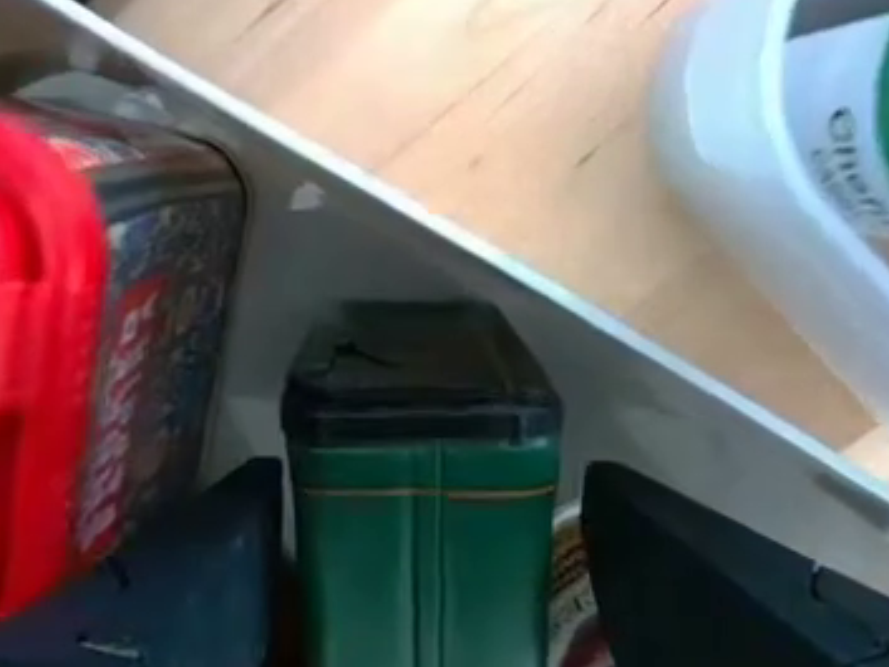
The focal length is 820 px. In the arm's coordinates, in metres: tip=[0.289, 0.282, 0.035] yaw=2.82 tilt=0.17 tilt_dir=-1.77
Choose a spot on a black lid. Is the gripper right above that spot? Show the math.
Black lid: pixel (411, 371)
Going straight down, the gripper lands at: (430, 494)
Gap right in the picture ≈ -0.003 m
Gap up in the picture ≈ 0.020 m
Picture right, in the arm's axes = (cos(yaw), sin(yaw)) = (cos(2.82), sin(2.82)) = (-0.949, 0.316)
Picture up, in the arm's axes = (-sin(yaw), cos(yaw)) = (-0.316, -0.949)
Move = gap right * picture right + gap up * picture up = -0.003 * (-0.949, 0.316) + 0.020 * (-0.316, -0.949) = (-0.003, -0.020) m
New position = tip + move = (0.289, 0.282) + (-0.003, -0.020) = (0.286, 0.262) m
Length of the move = sqrt((-0.003)^2 + (-0.020)^2) = 0.02022 m
Lined up (within 0.02 m)? 0.02022 >= 0.02, so no
